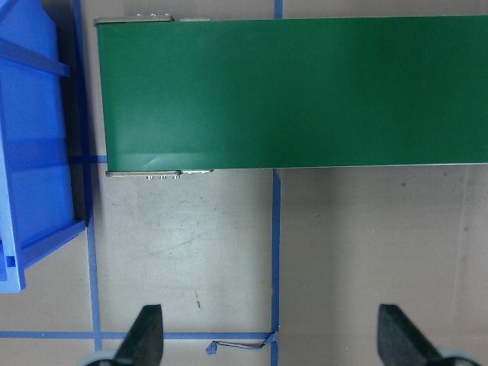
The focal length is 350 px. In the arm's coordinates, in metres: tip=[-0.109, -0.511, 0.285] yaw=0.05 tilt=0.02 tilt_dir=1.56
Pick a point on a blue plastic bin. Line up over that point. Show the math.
Blue plastic bin: pixel (38, 223)
Spot straight below the gripper: (257, 208)
Gap right in the image ~ -0.231 m
Gap up in the image ~ 0.003 m
Image right, in the arm's axes = (cos(yaw), sin(yaw)) = (cos(0.05), sin(0.05)) = (0.999, 0.050)
Image up, in the arm's axes = (-sin(yaw), cos(yaw)) = (-0.050, 0.999)
Move = gap right * image right + gap up * image up = -0.231 * (0.999, 0.050) + 0.003 * (-0.050, 0.999) = (-0.231, -0.009) m
New position = tip + move = (-0.109, -0.511) + (-0.231, -0.009) = (-0.340, -0.520) m
Length of the move = sqrt((-0.231)**2 + (-0.009)**2) = 0.231 m
Lined up before moving (within 0.02 m)? 0.231 >= 0.02, so no
